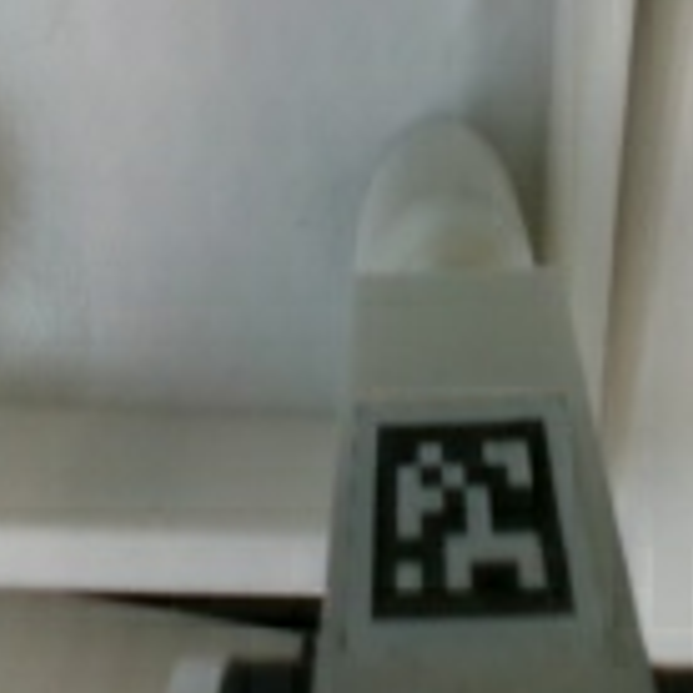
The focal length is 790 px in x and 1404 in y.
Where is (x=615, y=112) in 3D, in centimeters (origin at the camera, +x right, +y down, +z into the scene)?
(4.6, -2.2, 13.2)

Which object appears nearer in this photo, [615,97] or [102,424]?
[615,97]

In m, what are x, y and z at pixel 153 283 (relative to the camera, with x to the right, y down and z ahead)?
(-0.037, -0.007, 0.158)

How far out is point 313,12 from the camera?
14.4cm

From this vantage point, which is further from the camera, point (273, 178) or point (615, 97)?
point (273, 178)

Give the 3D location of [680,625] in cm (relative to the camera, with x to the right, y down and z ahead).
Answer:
(6.0, 2.8, 13.8)

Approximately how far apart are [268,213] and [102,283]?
0.033m

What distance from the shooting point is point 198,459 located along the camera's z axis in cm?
16.4

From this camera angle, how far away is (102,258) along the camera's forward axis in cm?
15.7

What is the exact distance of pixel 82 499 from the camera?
164 millimetres

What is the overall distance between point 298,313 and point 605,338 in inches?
2.31

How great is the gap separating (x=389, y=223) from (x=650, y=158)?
0.046 metres

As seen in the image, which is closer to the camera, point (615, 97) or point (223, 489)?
point (615, 97)

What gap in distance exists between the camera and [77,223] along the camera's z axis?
0.156 m

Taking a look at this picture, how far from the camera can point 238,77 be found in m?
0.148

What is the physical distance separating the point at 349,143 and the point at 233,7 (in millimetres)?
25

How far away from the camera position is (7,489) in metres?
0.165

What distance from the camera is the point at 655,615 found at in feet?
0.455

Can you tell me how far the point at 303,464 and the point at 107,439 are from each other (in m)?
0.039

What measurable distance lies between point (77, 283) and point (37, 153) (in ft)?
0.051

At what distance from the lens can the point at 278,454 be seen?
163mm
